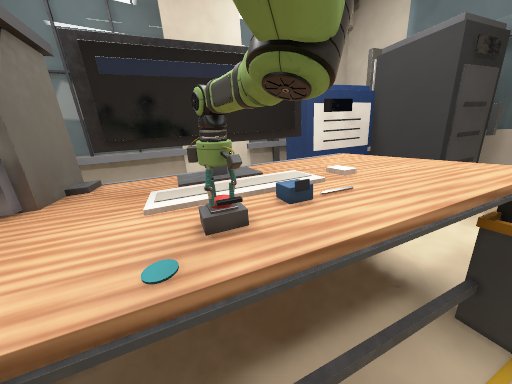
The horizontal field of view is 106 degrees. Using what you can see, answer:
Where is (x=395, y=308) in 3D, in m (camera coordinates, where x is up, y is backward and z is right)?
(-0.723, -1.207, 0.865)

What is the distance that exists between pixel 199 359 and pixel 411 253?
1.831 m

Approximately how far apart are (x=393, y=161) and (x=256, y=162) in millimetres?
2746

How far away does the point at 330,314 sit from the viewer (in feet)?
3.932

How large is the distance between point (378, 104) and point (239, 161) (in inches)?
115.88

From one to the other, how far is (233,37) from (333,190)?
3.575m

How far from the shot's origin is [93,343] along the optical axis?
279 millimetres

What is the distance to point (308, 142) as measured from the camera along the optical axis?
2.373m

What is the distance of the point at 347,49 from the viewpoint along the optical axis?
13.851ft

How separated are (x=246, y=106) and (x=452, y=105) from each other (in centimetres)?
266.4

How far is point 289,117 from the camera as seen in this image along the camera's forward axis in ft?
4.201

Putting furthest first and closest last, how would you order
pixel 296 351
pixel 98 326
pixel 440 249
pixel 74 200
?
pixel 440 249, pixel 296 351, pixel 74 200, pixel 98 326

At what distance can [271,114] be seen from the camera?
4.030 feet

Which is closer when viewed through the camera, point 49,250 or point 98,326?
point 98,326

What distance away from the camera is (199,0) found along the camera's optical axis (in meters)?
2.906

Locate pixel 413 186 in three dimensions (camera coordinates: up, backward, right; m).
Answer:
(0.022, -0.776, 0.628)

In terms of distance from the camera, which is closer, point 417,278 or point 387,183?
point 387,183

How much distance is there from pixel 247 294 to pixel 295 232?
0.192 m

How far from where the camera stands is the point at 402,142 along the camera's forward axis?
2.381 m

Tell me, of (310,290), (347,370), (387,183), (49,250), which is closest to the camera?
(49,250)

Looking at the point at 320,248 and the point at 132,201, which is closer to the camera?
the point at 320,248

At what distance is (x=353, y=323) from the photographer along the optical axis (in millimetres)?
1133

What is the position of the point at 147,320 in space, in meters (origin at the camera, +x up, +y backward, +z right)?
(-0.200, -0.302, -0.169)
